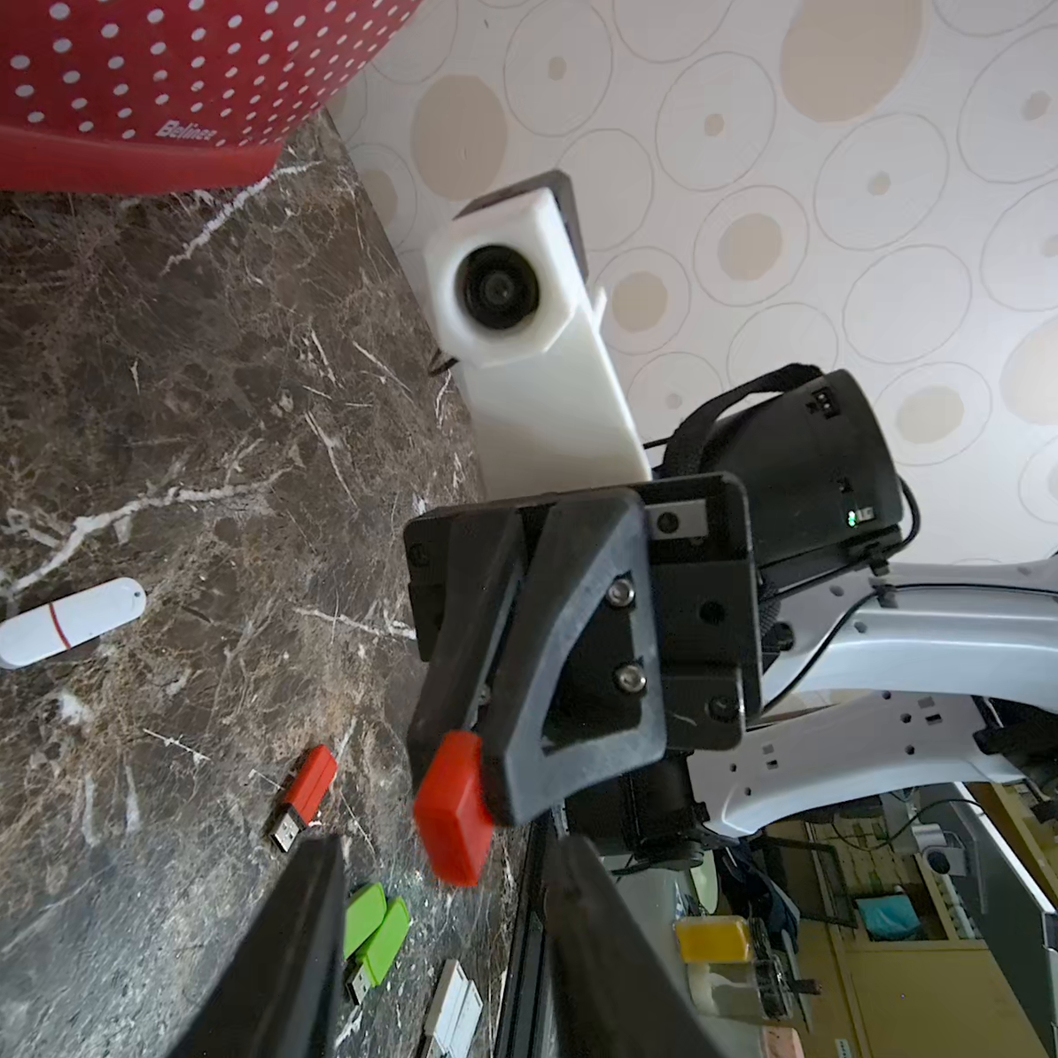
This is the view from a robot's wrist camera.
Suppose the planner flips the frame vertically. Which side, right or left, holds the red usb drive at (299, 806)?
left
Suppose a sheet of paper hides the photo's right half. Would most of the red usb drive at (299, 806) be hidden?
no
